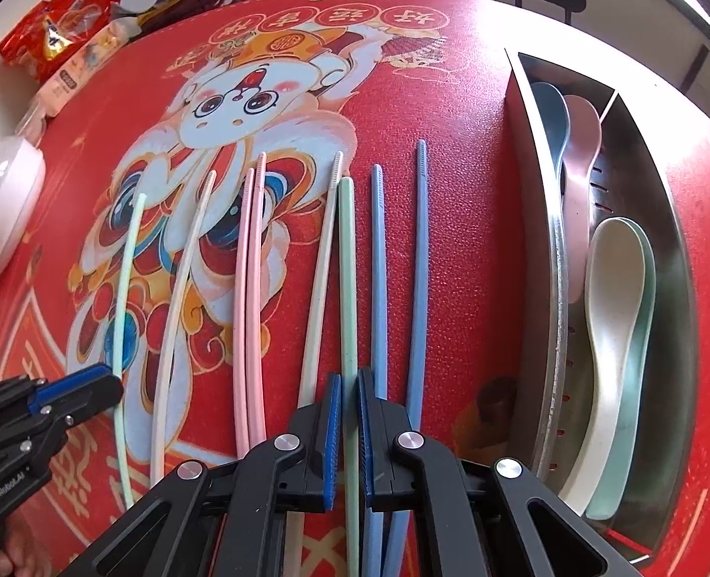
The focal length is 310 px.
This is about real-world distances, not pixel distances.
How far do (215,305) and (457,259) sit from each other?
12.0 cm

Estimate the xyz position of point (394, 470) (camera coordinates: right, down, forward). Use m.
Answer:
(0.010, 0.046, 0.069)

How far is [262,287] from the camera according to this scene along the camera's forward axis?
5.75 inches

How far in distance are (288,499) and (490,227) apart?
142 millimetres

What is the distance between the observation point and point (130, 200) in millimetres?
184

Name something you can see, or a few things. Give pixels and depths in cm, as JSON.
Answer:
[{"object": "steel utensil tray", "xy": [554, 256], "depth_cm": 9.3}]

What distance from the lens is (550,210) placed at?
0.099 meters

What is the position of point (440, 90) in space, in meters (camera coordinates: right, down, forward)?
(0.060, -0.140, 0.180)

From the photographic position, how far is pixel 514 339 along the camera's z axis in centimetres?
12.4

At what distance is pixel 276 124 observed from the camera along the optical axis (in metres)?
0.184

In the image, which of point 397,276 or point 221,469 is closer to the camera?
point 221,469

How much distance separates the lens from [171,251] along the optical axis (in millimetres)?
161

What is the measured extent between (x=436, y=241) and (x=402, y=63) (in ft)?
0.540

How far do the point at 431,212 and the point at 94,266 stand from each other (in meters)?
0.232

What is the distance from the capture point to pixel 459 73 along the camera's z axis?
18.7 cm

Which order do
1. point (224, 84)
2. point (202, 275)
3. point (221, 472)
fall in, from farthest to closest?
point (224, 84) > point (202, 275) > point (221, 472)

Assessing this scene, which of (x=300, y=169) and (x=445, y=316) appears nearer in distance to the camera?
(x=445, y=316)

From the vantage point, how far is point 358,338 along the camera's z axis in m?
0.133
